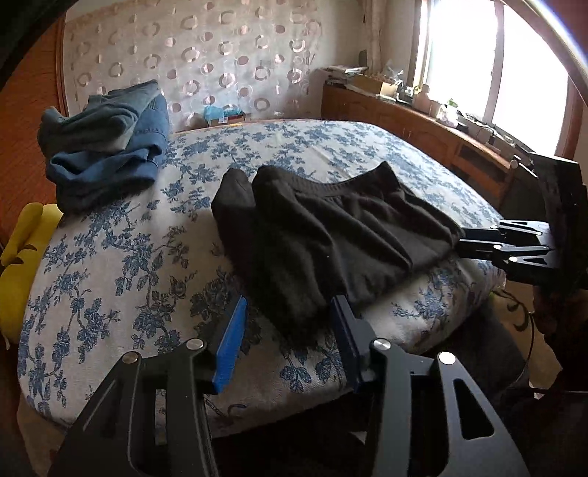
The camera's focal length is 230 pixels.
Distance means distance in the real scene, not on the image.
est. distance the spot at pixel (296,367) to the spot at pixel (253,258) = 2.8 in
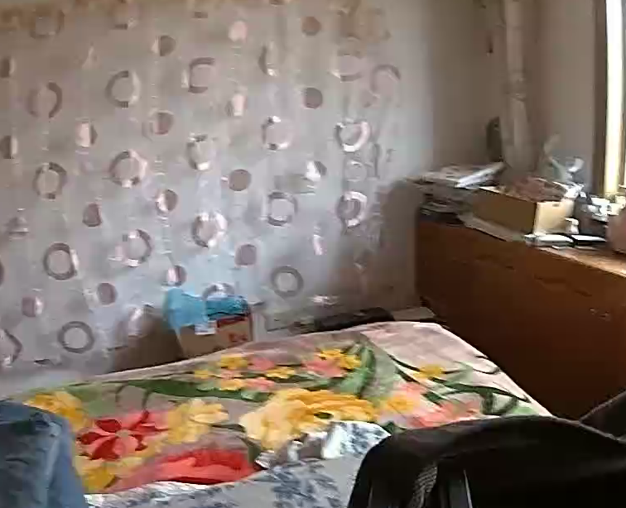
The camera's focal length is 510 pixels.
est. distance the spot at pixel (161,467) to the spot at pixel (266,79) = 59.8 in
